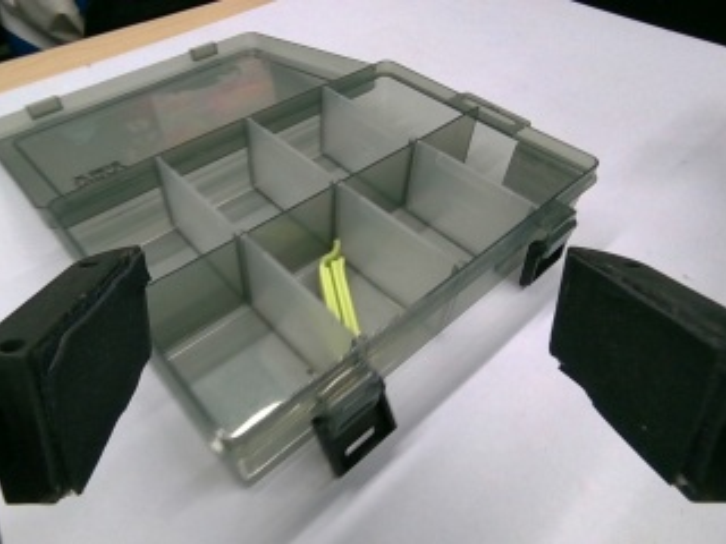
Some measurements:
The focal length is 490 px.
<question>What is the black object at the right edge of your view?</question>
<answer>It is one of my gripper's fingers.</answer>
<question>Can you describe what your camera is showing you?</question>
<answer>An open, see-through grey compartment box with some yellow-green pieces in one section sits on a white surface, with two black gripper fingers at the sides.</answer>
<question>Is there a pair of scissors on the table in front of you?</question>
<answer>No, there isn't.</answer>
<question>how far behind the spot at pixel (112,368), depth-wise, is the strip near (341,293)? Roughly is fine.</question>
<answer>Approx. 12 centimetres</answer>
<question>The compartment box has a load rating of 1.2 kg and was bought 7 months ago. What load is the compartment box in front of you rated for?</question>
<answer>The compartment box is rated for 1.2 kg.</answer>
